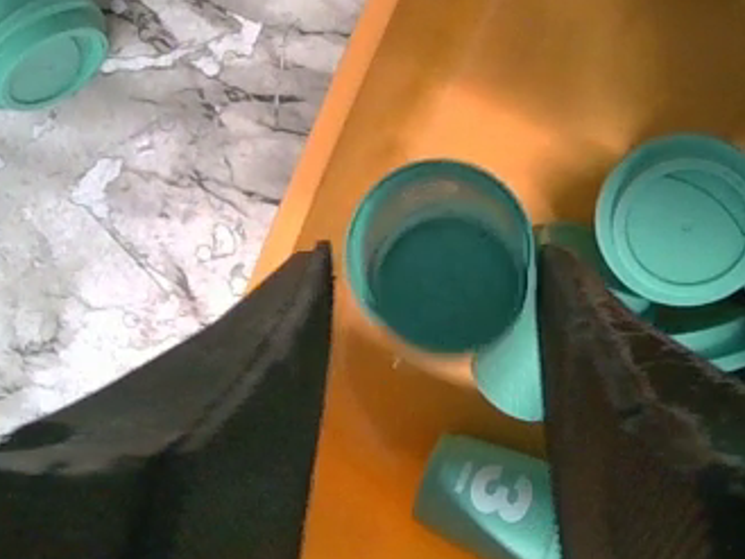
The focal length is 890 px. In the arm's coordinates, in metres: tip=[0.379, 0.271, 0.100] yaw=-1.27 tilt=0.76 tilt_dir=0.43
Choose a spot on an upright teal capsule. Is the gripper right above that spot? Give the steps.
Upright teal capsule: pixel (440, 225)
Where the gripper would land: (412, 275)
Offset right in the picture ≈ 0.007 m
Offset up in the picture ≈ 0.012 m
Picture right, in the arm's axes = (cos(yaw), sin(yaw)) = (cos(-1.27), sin(-1.27)) = (0.296, -0.955)
Picture up, in the arm's axes = (-sin(yaw), cos(yaw)) = (0.955, 0.296)
Move = offset right × picture right + offset up × picture up = 0.007 × (0.296, -0.955) + 0.012 × (0.955, 0.296) = (0.014, -0.003) m
Target = tip + move = (0.379, 0.271) + (0.014, -0.003) = (0.393, 0.268) m
Distance to move = √(0.014² + (-0.003)²) = 0.014 m
Lined up (within 0.02 m)? 0.014 < 0.02, so yes
